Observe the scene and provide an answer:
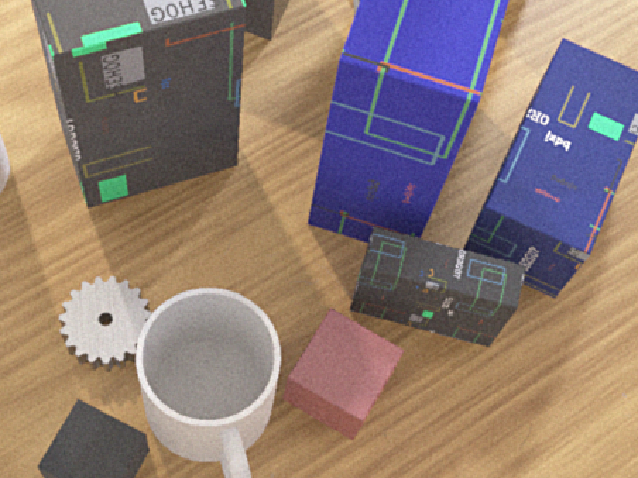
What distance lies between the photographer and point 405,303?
0.696 metres

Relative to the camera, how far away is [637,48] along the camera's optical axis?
2.693 feet

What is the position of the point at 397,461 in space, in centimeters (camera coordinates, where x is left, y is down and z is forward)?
(-4.6, 13.0, 69.7)

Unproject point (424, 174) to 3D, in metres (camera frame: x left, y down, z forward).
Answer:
(-0.056, -0.035, 0.644)

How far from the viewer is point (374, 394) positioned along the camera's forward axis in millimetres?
662

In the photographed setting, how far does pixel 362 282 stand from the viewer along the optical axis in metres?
0.683

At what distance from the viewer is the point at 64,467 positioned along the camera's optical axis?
63.7 centimetres

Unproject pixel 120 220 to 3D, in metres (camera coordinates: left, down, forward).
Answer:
(0.122, -0.011, 0.740)

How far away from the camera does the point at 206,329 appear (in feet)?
2.262

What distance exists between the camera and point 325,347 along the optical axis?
0.669 metres

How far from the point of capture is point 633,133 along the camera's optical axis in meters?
0.709

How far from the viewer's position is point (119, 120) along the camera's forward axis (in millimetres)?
654
